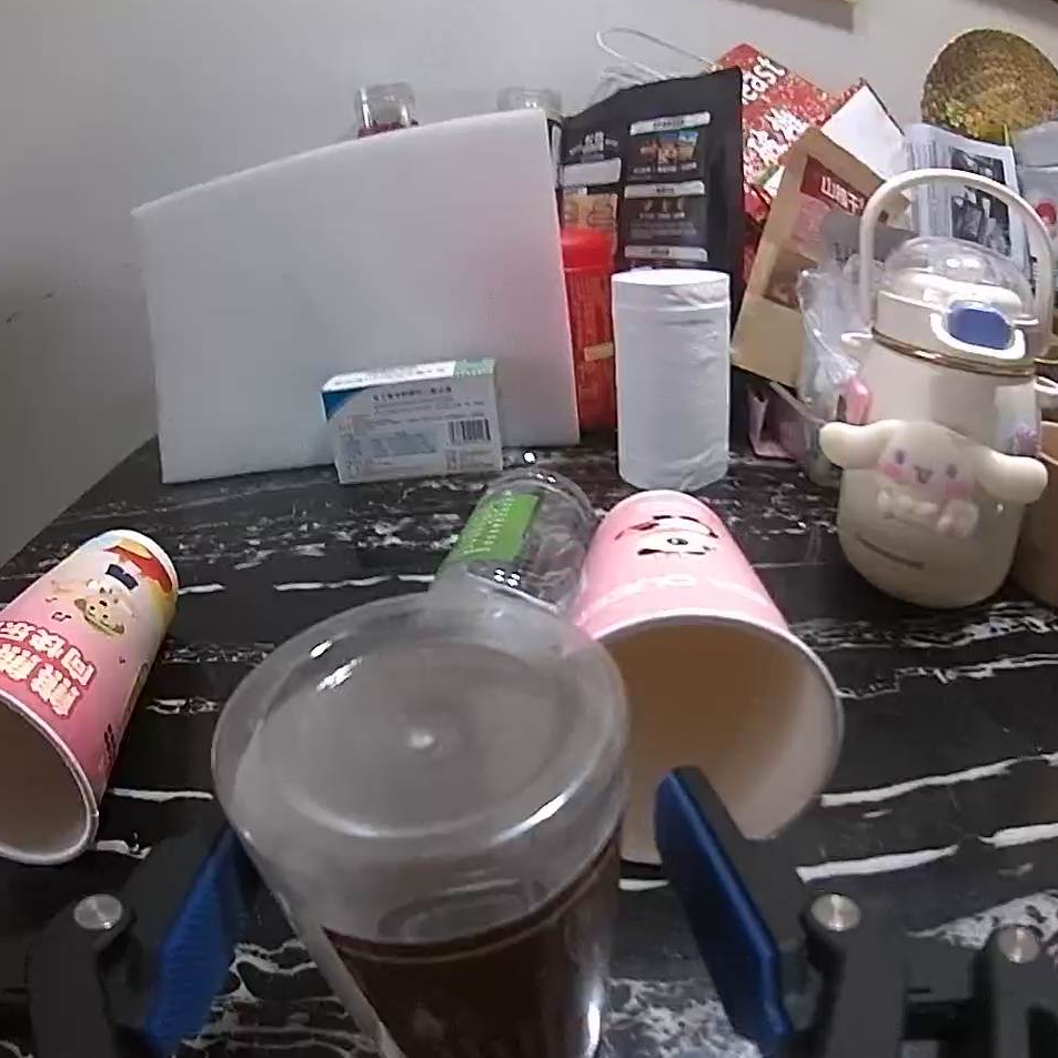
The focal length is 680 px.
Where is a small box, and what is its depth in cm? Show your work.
Position in the image: (414, 421)
Opposite edges: (327, 431), (498, 414)
Size in pixels = sqrt((498 - 327)^2 + (431 - 414)^2) = 172 px
Actual size: about 12.0 cm
Depth = focal length * actual size / size in pixels = 680 * 12.0 / 172 = 47.4 cm
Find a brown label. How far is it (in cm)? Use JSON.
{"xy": [487, 999], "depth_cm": 8.9}
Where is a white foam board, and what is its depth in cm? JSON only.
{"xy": [348, 293], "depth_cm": 46.5}
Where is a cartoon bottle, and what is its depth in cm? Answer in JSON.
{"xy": [936, 449], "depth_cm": 21.8}
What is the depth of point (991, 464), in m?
0.203
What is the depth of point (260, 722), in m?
0.093
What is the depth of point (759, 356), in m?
0.419
